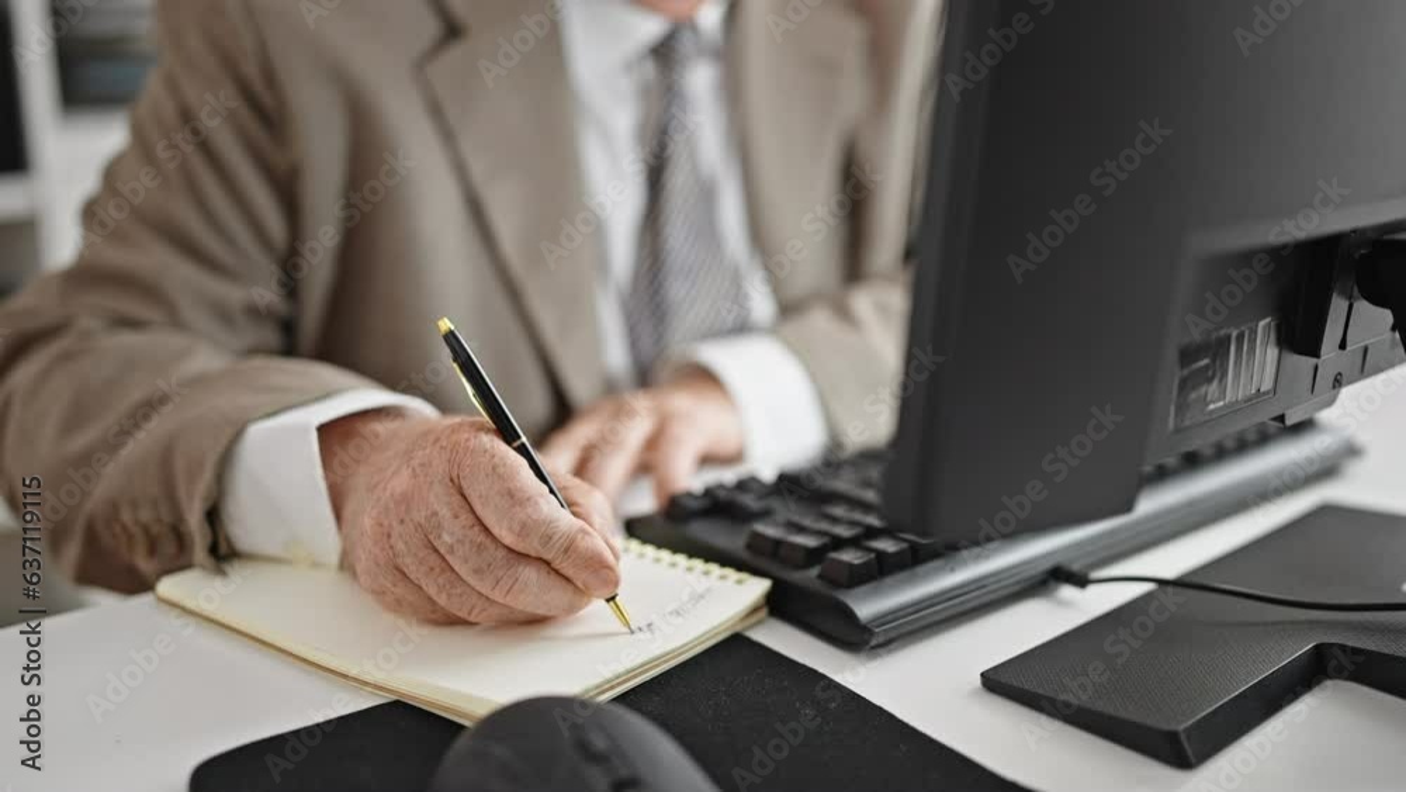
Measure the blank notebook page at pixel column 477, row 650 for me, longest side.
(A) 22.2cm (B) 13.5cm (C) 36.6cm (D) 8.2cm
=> A
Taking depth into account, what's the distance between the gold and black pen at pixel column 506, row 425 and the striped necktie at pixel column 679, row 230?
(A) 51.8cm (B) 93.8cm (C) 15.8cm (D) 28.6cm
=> A
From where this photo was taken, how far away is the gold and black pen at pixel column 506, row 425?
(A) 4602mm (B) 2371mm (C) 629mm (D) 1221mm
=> C
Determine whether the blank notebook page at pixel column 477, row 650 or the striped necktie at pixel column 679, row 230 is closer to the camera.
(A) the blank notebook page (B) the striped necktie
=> A
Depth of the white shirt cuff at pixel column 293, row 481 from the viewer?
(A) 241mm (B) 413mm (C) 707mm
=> C
